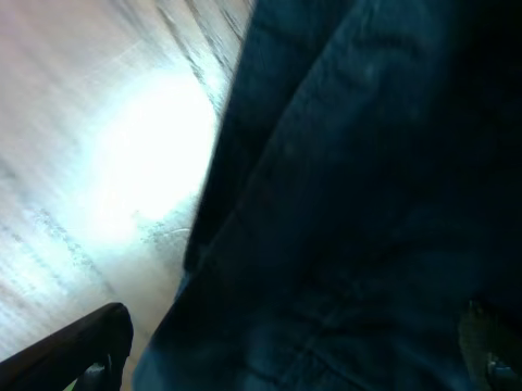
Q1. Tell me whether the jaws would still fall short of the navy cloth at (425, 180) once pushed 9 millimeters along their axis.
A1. yes

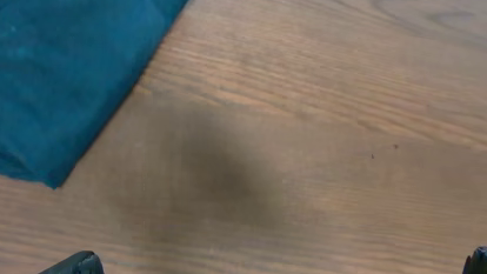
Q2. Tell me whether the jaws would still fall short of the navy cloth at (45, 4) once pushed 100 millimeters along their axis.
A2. yes

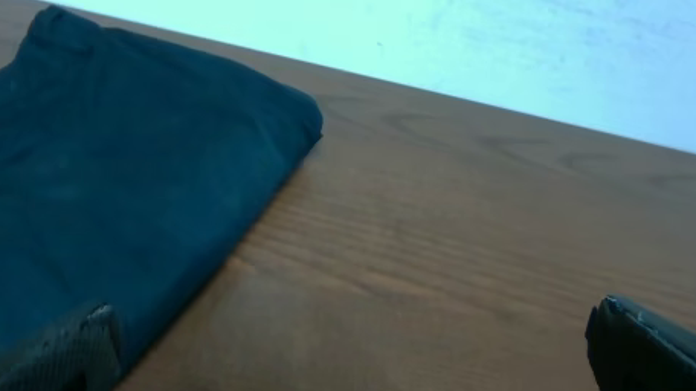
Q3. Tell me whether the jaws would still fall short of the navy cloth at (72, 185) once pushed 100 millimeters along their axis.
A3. yes

